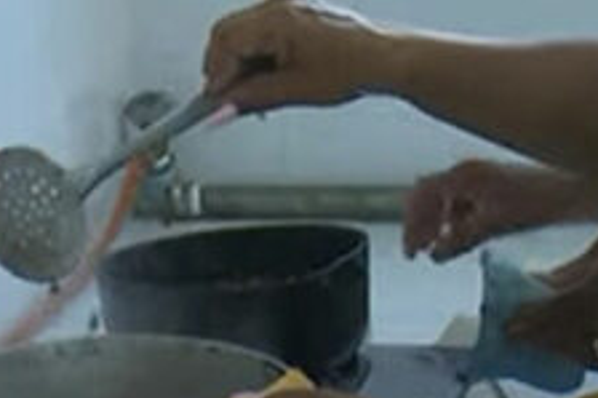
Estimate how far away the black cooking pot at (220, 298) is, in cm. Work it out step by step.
Edges: (98, 299), (370, 299)
Real size ≈ 22.4 cm
Apparent size = 370 − 98 = 272 px
Focal length ≈ 3490 px
Depth = focal length × real size ÷ apparent size = 3490 × 22.4 ÷ 272 = 287.4 cm
